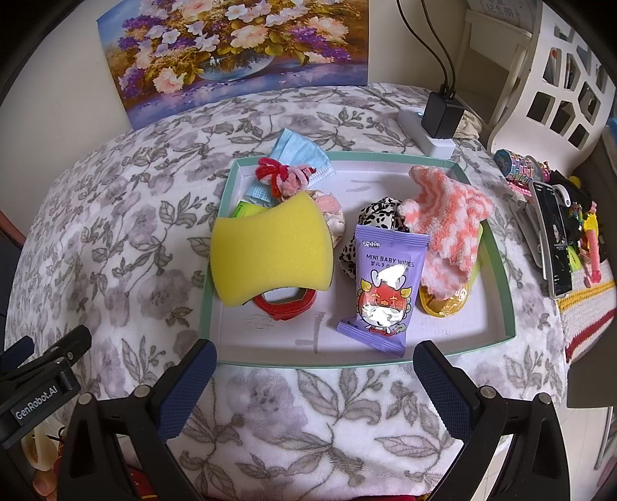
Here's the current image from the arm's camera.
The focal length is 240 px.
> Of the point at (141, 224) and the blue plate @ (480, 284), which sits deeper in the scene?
I can't see the blue plate here.
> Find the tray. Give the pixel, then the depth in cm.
(493, 253), 20 cm
